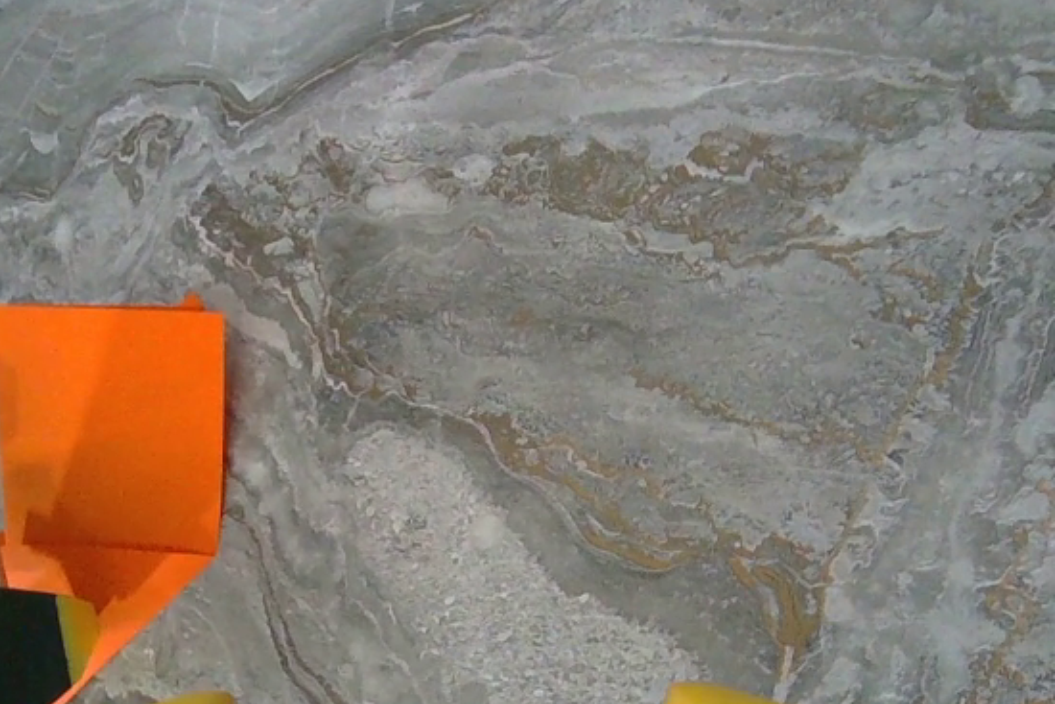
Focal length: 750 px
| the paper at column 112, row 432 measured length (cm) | 14.9 |
